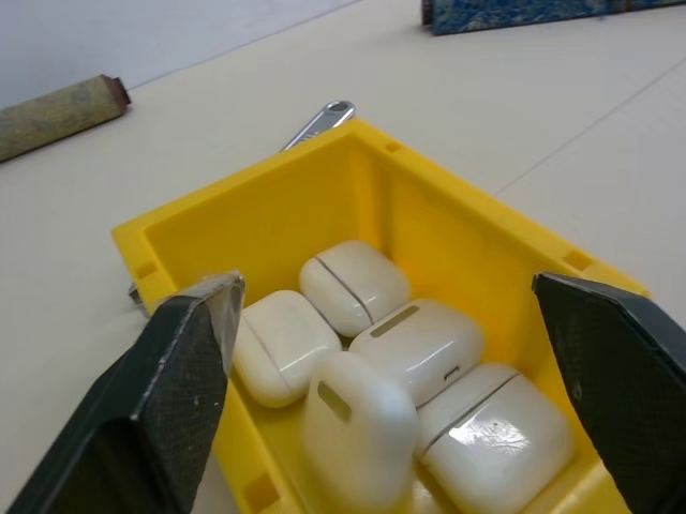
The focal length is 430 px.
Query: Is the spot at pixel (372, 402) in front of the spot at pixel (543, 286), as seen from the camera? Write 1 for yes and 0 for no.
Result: 0
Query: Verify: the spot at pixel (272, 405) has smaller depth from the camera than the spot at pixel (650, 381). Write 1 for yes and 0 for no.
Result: 0
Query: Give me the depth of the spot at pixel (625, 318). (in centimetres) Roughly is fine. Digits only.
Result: 7
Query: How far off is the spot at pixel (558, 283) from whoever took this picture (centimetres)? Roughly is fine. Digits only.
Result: 9
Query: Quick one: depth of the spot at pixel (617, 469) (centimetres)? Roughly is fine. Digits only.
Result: 7
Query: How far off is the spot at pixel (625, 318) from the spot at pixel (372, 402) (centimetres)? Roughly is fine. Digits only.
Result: 9
